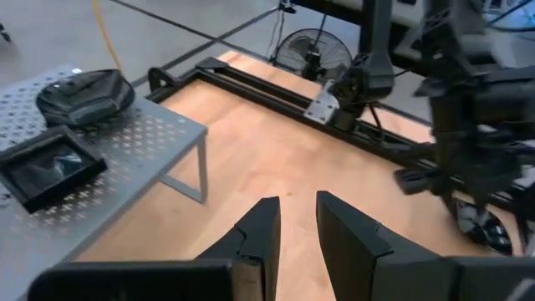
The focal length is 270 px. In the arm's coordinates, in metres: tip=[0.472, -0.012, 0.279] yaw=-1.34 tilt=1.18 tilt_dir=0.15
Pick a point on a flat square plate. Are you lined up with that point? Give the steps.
Flat square plate: pixel (46, 167)
Going straight down, the gripper lands: below the image
Offset right in the image ≈ -0.182 m
Offset up in the image ≈ 0.091 m
Image right, in the arm's axes = (cos(yaw), sin(yaw)) = (cos(-1.34), sin(-1.34)) = (0.229, -0.973)
Image up, in the arm's axes = (-sin(yaw), cos(yaw)) = (0.973, 0.229)
Move = offset right × image right + offset up × image up = -0.182 × (0.229, -0.973) + 0.091 × (0.973, 0.229) = (0.047, 0.198) m
Goal = tip + move = (0.472, -0.012) + (0.047, 0.198) = (0.519, 0.186) m
Distance to move = √(0.047² + 0.198²) = 0.204 m
Lined up (within 0.02 m)? 0.204 ≥ 0.02, so no
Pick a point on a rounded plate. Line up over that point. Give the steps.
Rounded plate: pixel (84, 88)
Going straight down, the gripper lands: below the image
Offset right in the image ≈ -0.199 m
Offset up in the image ≈ 0.196 m
Image right, in the arm's axes = (cos(yaw), sin(yaw)) = (cos(-1.34), sin(-1.34)) = (0.229, -0.973)
Image up, in the arm's axes = (-sin(yaw), cos(yaw)) = (0.973, 0.229)
Move = offset right × image right + offset up × image up = -0.199 × (0.229, -0.973) + 0.196 × (0.973, 0.229) = (0.145, 0.239) m
Goal = tip + move = (0.472, -0.012) + (0.145, 0.239) = (0.617, 0.227) m
Distance to move = √(0.145² + 0.239²) = 0.280 m
Already lined up (within 0.02 m)? 0.280 ≥ 0.02, so no
